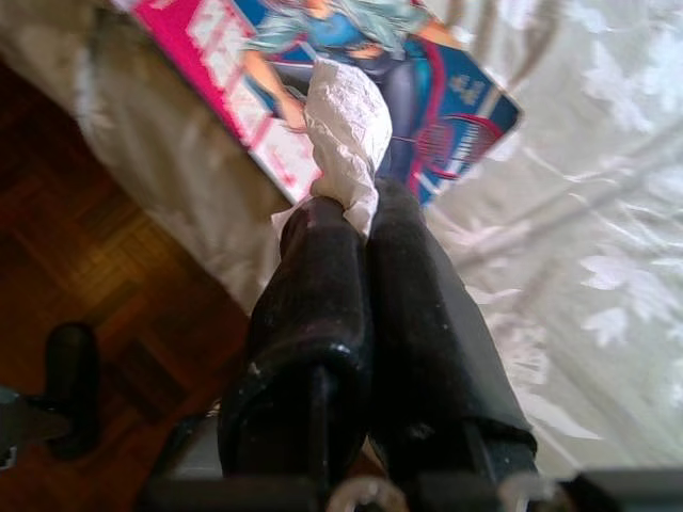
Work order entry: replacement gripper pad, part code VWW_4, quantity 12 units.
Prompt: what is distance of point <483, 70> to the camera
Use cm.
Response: 26 cm

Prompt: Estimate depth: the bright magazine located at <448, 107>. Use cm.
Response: 26 cm

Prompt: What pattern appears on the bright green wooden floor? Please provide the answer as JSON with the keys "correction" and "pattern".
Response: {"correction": "The wooden floor is brown, not bright green.", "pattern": "parquet"}

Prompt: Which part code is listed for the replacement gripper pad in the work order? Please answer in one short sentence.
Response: The part code listed for the replacement gripper pad is VWW_4.

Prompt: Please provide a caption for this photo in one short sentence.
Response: A black gripper holds a crumpled piece of white tissue above a colorful illustrated item on a floral cloth.

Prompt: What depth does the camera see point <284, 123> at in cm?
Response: 25 cm

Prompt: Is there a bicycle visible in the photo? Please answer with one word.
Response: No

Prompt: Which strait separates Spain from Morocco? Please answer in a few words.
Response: The Strait of Gibraltar

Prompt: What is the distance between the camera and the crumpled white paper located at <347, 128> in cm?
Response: 9 cm

